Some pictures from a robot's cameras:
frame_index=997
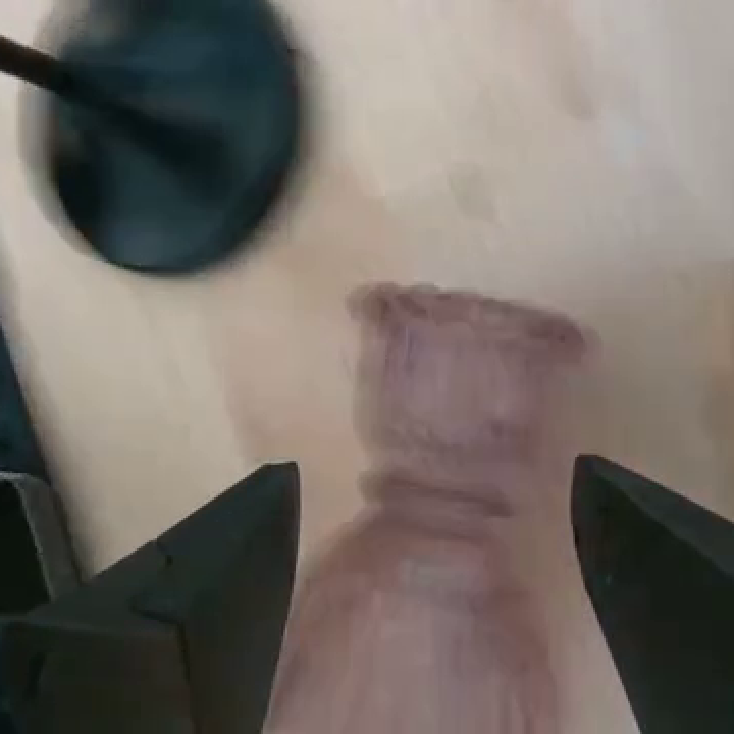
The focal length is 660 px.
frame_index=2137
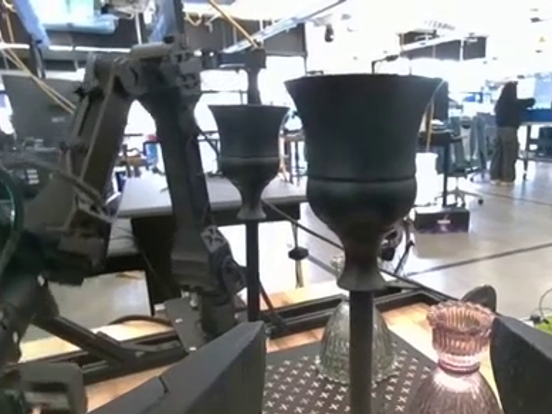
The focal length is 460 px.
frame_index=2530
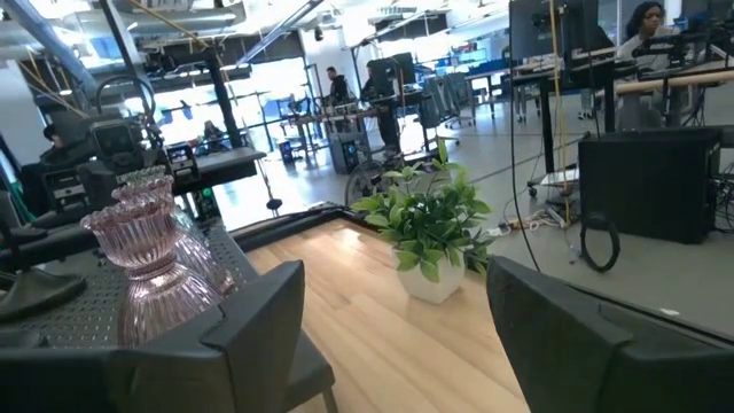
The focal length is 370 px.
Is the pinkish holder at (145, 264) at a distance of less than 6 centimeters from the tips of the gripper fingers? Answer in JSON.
{"answer": false}
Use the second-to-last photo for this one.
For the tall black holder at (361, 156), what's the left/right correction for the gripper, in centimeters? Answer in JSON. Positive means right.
{"right_cm": -0.6}
